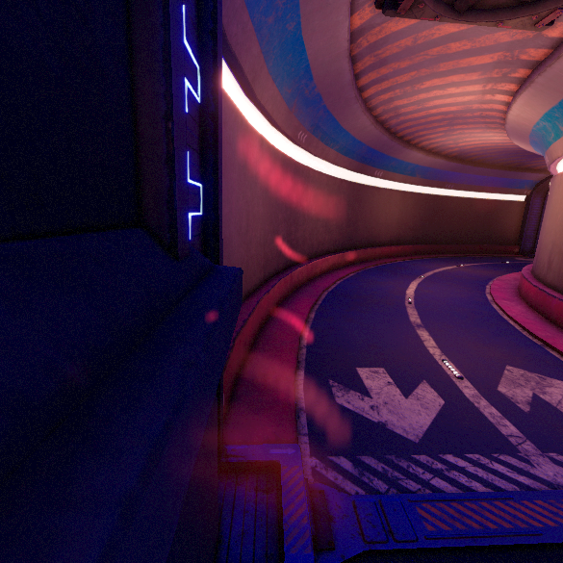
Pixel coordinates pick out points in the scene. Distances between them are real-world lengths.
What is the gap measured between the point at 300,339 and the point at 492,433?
659cm

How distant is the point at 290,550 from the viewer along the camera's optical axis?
408 cm

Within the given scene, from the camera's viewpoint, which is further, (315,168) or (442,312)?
(315,168)

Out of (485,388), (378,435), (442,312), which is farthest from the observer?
(442,312)

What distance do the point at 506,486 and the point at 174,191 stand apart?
750cm

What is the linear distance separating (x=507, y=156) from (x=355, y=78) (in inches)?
1145

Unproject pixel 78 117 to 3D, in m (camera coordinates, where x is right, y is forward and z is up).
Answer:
(-1.07, 1.66, 0.86)

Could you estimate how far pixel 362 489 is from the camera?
18.1 feet

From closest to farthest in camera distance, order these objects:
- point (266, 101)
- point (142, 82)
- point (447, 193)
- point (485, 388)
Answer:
point (142, 82) → point (485, 388) → point (266, 101) → point (447, 193)

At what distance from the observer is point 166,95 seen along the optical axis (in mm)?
2304

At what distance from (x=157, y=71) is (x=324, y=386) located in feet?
26.9

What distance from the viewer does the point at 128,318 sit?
152 cm

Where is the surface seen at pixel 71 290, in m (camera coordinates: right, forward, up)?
(-0.88, 1.33, -0.04)

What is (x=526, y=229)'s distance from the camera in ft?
141

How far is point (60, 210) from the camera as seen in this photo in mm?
1542

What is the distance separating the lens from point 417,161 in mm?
32164

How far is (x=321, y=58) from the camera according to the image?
11822 mm

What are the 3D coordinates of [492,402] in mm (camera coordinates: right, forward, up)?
(5765, 8193, -3312)

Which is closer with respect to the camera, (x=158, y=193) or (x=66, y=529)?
(x=66, y=529)

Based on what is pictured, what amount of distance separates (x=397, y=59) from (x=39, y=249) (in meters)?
17.7

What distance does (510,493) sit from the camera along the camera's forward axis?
5388 mm

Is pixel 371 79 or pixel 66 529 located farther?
pixel 371 79

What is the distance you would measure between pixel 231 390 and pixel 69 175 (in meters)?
7.11
